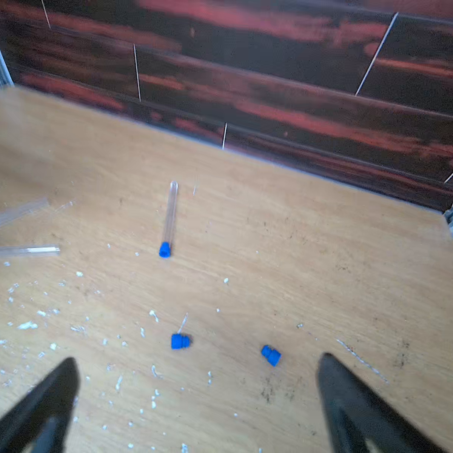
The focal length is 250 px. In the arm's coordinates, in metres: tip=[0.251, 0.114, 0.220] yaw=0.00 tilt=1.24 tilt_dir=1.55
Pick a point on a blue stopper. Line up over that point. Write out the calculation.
Blue stopper: at (269, 353)
Where the gripper would land: (175, 444)
Error right in the image: about 0.105 m
Error up in the image: about 0.078 m
Image right, in the arm's axes = (cos(yaw), sin(yaw)) = (cos(0.00), sin(0.00)) = (1.000, 0.000)
Image up, in the arm's axes = (-sin(yaw), cos(yaw)) = (0.000, 1.000)
Move = error right * image right + error up * image up = 0.105 * (1.000, 0.000) + 0.078 * (0.000, 1.000) = (0.105, 0.078) m
Target = tip + move = (0.251, 0.114) + (0.105, 0.078) = (0.356, 0.192) m
Distance to move = sqrt(0.105^2 + 0.078^2) = 0.131 m
Lined up already (within 0.02 m)? 0.131 >= 0.02, so no
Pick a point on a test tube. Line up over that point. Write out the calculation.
Test tube: at (169, 230)
Where the gripper would land: (175, 444)
Error right in the image: about -0.025 m
Error up in the image: about 0.255 m
Image right, in the arm's axes = (cos(yaw), sin(yaw)) = (cos(0.00), sin(0.00)) = (1.000, 0.000)
Image up, in the arm's axes = (-sin(yaw), cos(yaw)) = (0.000, 1.000)
Move = error right * image right + error up * image up = -0.025 * (1.000, 0.000) + 0.255 * (0.000, 1.000) = (-0.025, 0.255) m
Target = tip + move = (0.251, 0.114) + (-0.025, 0.255) = (0.226, 0.369) m
Distance to move = sqrt((-0.025)^2 + 0.255^2) = 0.256 m
Lined up already (within 0.02 m)? 0.256 >= 0.02, so no
